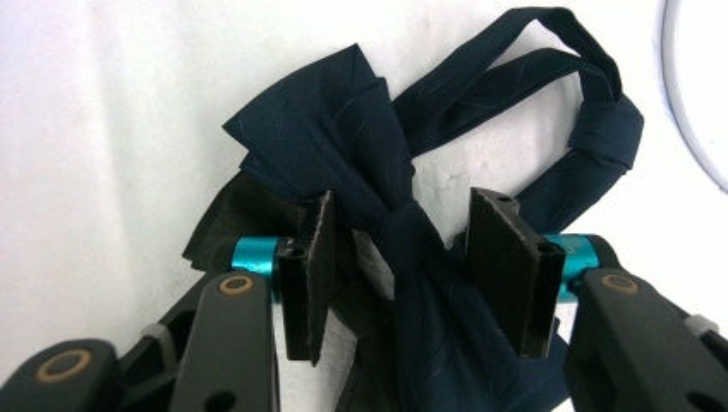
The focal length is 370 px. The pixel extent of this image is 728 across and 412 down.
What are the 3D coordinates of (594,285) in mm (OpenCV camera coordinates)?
(41, 14, 66)

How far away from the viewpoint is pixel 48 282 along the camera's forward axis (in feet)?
0.386

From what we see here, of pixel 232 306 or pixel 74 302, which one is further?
pixel 74 302

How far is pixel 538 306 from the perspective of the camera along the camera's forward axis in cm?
7.0

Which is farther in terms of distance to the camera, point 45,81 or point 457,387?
point 45,81

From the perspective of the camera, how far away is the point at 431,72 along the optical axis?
116 mm

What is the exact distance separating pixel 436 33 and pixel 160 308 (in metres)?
0.129

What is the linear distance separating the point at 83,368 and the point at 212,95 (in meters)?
0.092

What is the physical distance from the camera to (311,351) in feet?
0.244

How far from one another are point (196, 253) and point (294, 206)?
0.026 metres

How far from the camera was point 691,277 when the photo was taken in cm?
13.6

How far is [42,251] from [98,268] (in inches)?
0.70

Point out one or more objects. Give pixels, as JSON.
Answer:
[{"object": "navy bow tie", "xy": [344, 136]}]

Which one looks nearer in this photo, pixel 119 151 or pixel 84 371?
pixel 84 371

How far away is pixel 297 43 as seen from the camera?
0.122m

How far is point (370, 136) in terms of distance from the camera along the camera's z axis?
98 millimetres

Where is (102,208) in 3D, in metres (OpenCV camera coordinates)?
(-0.084, 0.001, 0.118)

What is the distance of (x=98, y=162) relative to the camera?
0.387 feet
